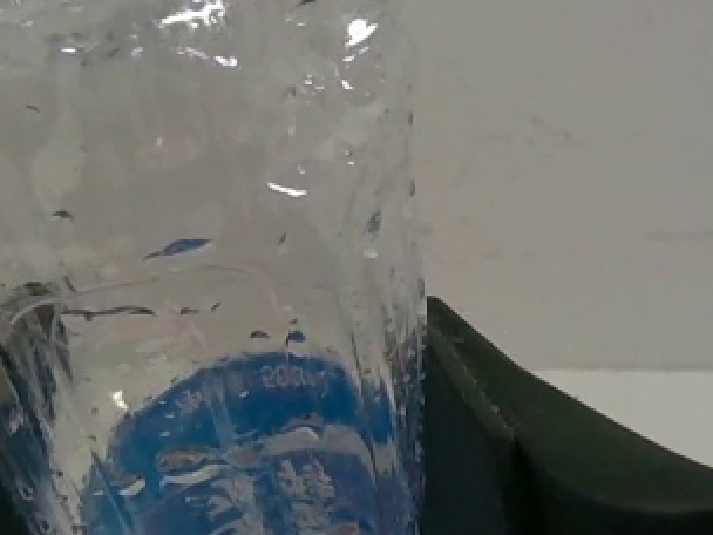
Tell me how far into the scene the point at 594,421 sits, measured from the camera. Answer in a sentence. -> The range from the camera to the point at 594,421 is 0.096 m.
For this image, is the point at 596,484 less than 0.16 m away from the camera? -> Yes.
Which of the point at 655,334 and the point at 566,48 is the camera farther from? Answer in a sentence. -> Of the point at 655,334 and the point at 566,48, the more distant from the viewpoint is the point at 655,334.
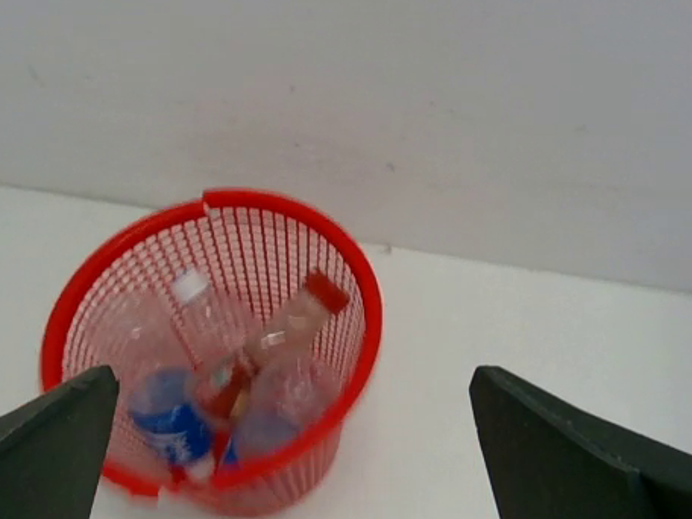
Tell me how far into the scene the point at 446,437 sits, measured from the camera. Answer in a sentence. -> The range from the camera to the point at 446,437 is 0.594 m.
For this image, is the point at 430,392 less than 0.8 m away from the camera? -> Yes.
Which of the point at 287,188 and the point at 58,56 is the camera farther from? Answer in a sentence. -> Of the point at 287,188 and the point at 58,56, the more distant from the viewpoint is the point at 287,188.
